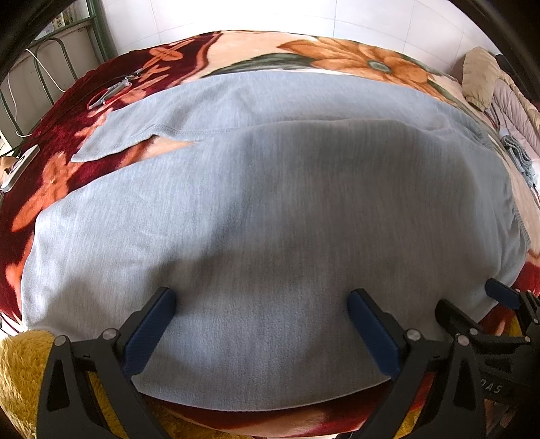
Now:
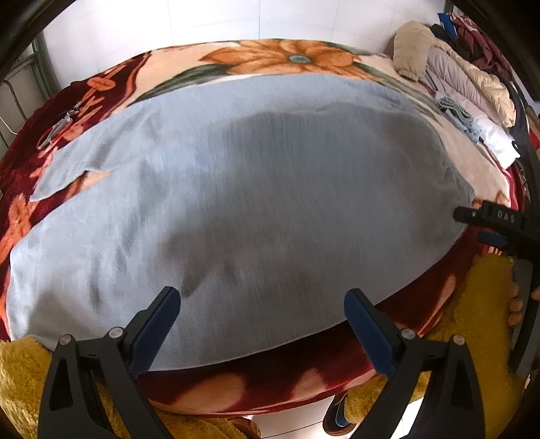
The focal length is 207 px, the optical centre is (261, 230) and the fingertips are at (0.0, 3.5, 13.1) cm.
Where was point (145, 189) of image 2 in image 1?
[254, 175]
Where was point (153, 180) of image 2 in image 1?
[261, 164]
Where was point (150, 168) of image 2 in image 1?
[257, 148]
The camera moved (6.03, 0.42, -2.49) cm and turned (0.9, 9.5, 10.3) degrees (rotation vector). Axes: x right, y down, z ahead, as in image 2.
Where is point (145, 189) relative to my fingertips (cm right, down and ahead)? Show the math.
In image 1: (254, 175)
Lens distortion: too large to triangulate
Depth ≈ 14.2 cm
Right of the camera ≈ -9.1 cm
Down from the camera ≈ -3.2 cm
Offset = (right, down, depth) - fingertips = (-9.1, -3.2, 14.2) - (0.0, 3.5, 13.1) = (-9.1, -6.7, 1.1) cm
Would closing now pinch that exact spot? no
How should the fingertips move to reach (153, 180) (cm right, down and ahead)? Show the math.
In image 1: (261, 164)
Lens distortion: too large to triangulate
Depth ≈ 14.5 cm
Right of the camera ≈ -8.6 cm
Down from the camera ≈ -3.9 cm
Offset = (right, down, depth) - fingertips = (-8.6, -3.9, 14.5) - (0.0, 3.5, 13.1) = (-8.6, -7.4, 1.4) cm
Would closing now pinch that exact spot? no
